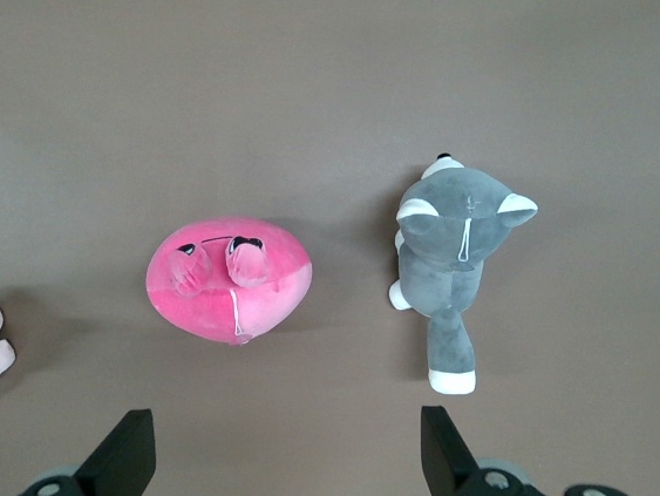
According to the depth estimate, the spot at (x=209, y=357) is 0.619 metres from the camera.
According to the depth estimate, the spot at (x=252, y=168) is 0.600 metres from the camera.
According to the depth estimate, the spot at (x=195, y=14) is 0.583 metres from the camera.
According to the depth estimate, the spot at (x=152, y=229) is 0.603 metres from the camera.
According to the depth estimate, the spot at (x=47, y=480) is 0.106 metres from the camera.
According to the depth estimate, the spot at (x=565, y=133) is 0.609 metres from the camera.
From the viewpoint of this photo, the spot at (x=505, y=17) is 0.595 metres away.
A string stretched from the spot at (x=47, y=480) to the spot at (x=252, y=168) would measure 0.521 metres.
